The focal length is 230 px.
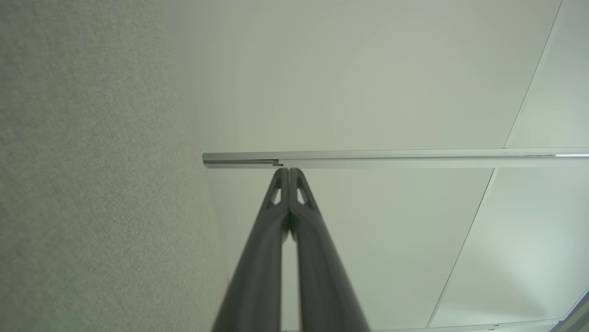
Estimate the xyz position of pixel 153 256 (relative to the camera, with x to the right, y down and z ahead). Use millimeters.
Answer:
(-158, 110, 246)

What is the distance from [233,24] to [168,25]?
290 mm

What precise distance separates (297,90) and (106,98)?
47.0 cm

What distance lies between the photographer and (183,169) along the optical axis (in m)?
0.331

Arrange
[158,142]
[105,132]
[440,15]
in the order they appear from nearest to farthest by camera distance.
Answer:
[105,132], [158,142], [440,15]

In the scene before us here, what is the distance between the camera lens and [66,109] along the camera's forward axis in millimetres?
155

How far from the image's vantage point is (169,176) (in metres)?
0.288

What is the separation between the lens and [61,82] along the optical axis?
152 mm

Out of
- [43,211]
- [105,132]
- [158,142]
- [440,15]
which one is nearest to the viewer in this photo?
[43,211]

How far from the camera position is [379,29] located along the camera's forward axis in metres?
0.545

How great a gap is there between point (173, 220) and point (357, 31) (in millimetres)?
565

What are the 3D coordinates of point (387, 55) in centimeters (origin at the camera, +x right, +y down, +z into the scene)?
(23.6, -25.8, 56.7)

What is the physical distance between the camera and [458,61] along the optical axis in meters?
0.567

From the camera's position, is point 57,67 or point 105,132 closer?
point 57,67

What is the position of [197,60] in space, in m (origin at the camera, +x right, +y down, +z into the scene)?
(-0.257, -0.257, 0.589)

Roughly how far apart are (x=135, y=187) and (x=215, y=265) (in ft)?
0.974

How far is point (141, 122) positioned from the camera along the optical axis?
0.238 metres

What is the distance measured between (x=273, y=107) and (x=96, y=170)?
0.488m

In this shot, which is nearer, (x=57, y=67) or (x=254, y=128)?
(x=57, y=67)

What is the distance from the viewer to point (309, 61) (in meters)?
0.579

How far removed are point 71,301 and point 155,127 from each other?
0.180 meters

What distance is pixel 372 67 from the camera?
579mm

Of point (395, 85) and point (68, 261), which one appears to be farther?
point (395, 85)
